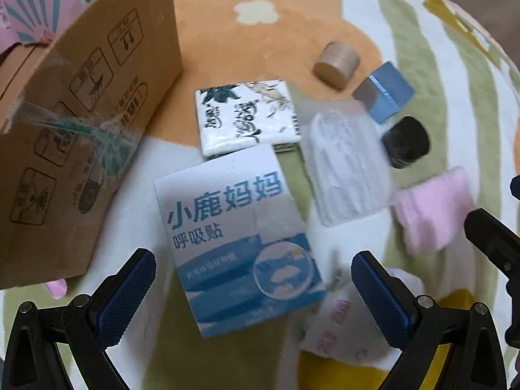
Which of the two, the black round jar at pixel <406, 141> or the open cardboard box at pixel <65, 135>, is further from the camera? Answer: The black round jar.
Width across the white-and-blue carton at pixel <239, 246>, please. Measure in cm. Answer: 6.4 cm.
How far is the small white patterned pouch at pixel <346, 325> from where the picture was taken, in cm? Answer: 9.5 cm.
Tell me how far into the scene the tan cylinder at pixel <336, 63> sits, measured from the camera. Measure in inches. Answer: 6.2 in.
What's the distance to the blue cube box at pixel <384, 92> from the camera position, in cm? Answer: 15.4 cm.
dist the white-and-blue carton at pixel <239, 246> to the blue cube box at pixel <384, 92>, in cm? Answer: 15.7 cm.
